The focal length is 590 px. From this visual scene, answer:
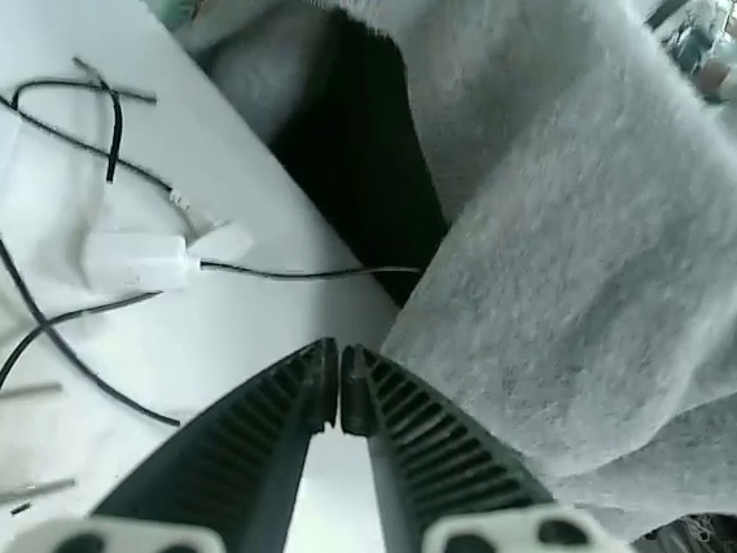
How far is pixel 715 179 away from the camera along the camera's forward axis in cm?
25.4

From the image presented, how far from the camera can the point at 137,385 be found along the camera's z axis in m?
0.298

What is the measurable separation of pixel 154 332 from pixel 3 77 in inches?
7.34

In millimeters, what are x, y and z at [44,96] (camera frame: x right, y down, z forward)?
(-201, -112, 362)

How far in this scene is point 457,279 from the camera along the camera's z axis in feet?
0.982

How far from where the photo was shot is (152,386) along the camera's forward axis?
0.993ft

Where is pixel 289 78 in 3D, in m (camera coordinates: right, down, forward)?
(-0.061, -0.154, 0.452)

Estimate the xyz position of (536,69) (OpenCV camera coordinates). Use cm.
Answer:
(8.2, -10.1, 28.6)

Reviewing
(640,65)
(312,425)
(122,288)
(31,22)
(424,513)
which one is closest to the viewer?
(424,513)

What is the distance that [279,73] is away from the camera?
0.450 metres

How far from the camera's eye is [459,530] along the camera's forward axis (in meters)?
0.080

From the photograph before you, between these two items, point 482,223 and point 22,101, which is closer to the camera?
point 482,223

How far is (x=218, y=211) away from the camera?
39.8 cm

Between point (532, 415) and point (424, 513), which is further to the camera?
point (532, 415)

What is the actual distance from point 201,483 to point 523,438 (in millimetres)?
237

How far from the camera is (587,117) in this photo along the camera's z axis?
0.267 meters

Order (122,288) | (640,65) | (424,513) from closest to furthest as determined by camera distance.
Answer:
(424,513), (640,65), (122,288)

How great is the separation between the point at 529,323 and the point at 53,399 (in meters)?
0.227

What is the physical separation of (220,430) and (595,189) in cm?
22.2

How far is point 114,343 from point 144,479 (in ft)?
0.765

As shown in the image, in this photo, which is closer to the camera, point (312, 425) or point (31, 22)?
point (312, 425)

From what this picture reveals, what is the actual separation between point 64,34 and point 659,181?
0.387 m

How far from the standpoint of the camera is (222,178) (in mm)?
419
